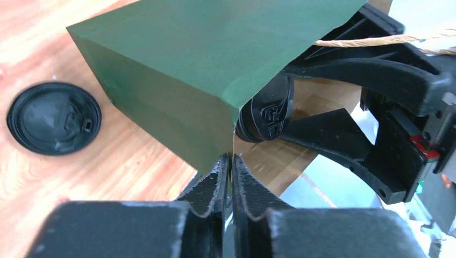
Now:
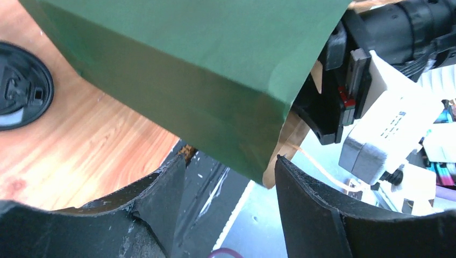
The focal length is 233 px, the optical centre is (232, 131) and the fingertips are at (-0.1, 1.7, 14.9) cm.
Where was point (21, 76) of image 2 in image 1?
[78, 110]
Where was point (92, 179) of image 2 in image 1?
[123, 199]
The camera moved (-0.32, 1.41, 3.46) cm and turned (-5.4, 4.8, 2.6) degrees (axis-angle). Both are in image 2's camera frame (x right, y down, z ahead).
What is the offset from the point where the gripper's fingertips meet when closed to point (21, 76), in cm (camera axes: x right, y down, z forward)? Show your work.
Same point in image 1: (78, 110)
Lens distortion: small
Corrected for the turn = (78, 110) rotated by (5.4, -4.8, -2.6) degrees = (45, 94)
Parallax in x = 45 - 21 = 24 px
Pixels from centre = 45 - 232 = -187 px
Depth = (focal length * move right - pixels from centre * move ahead) / parallax = (233 * (-0.32) - (-187) * 3.46) / 24 = (-74.56 - (-647.02)) / 24 = 572.46 / 24 = 23.9 cm
Right of the camera ≈ -21.9 cm
Down from the camera ≈ -5.7 cm
Offset = (right, down, depth) - fingertips = (-21.9, -5.7, 23.9) - (-0.1, 1.7, 14.9) = (-21.8, -7.4, 9.0) cm
Between the fingers? no
